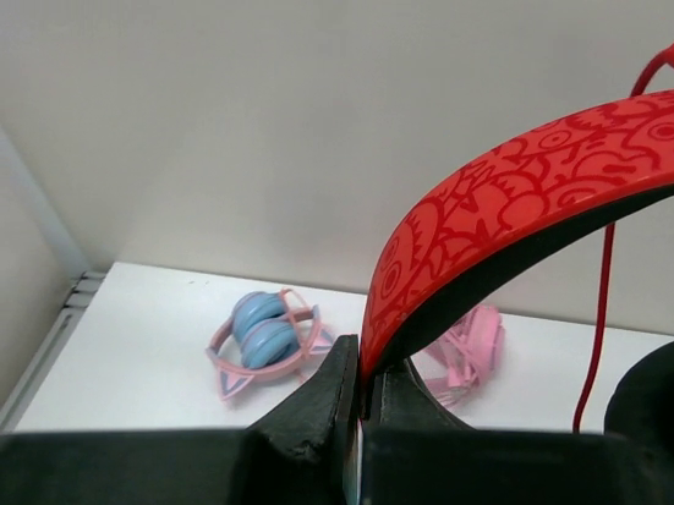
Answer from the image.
check: width of the headphones at 264,327 < 3 inches? No.
How much distance separates the camera from the headphones at 264,327? No need to be exact. Say it as you would aloud. Twenty-six inches.
